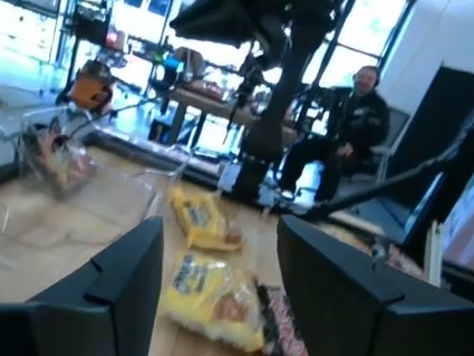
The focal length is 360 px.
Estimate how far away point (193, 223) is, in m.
0.556
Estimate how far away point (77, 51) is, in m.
4.083
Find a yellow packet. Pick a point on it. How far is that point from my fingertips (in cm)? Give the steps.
Where the fingertips would meet: pixel (219, 233), depth ≈ 11.0 cm
Yellow packet: pixel (211, 301), depth ≈ 38.0 cm
Forward = object depth - fingertip depth = 38.0 - 11.0 = 27.0 cm
Right of the fingertips ≈ 1.6 cm
Down from the fingertips ≈ 11.9 cm
Distance = sqrt(forward^2 + right^2 + down^2) = sqrt(27.0^2 + 1.6^2 + 11.9^2) = 29.5 cm
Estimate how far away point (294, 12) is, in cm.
45.4
